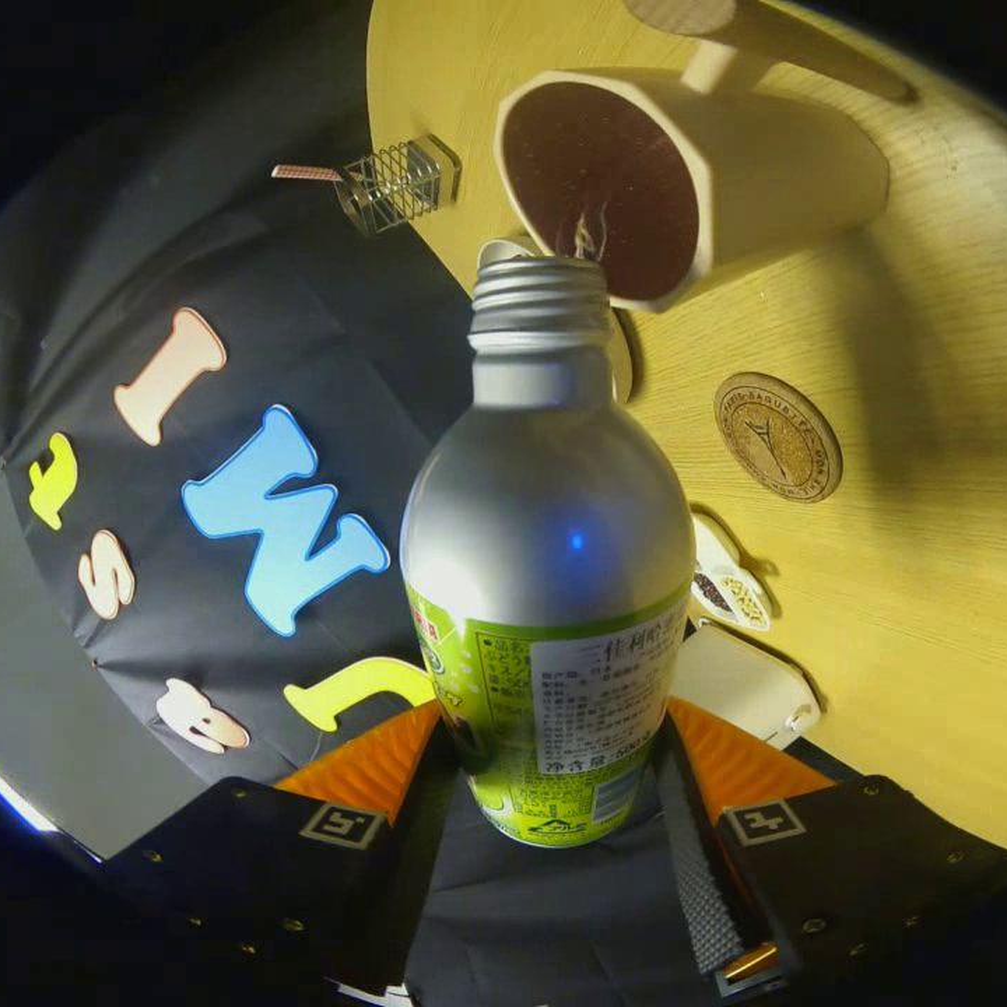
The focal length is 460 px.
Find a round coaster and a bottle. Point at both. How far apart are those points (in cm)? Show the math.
Round coaster: pixel (783, 445), depth ≈ 25.2 cm
Bottle: pixel (547, 526), depth ≈ 7.4 cm
Gap in the image plane ≈ 14.9 cm
Depth gap = 25.2 − 7.4 = 17.8 cm
Straight-line distance = √(gap in the image plane² + depth gap²) = √(14.9² + 17.8²) = 23.2 cm
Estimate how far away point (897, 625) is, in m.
0.25
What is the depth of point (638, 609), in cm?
8.0
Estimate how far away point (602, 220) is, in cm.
11.5
